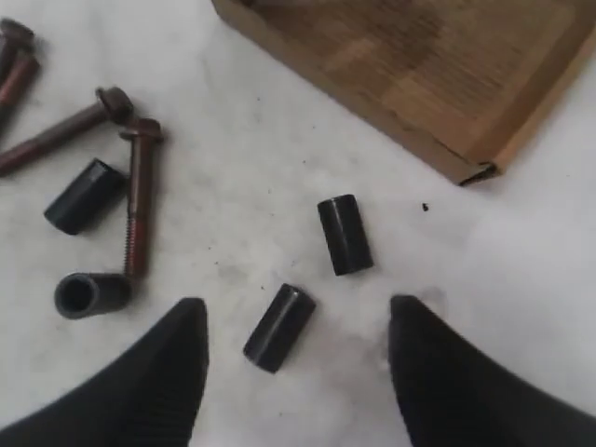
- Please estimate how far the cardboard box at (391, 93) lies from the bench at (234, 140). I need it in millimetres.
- 82 millimetres
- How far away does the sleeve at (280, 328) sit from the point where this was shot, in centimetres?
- 19.7 centimetres
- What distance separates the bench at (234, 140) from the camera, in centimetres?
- 22.7 centimetres
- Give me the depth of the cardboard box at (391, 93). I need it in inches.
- 9.0 inches
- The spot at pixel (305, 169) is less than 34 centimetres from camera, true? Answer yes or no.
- yes
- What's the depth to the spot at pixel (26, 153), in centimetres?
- 21.7 centimetres
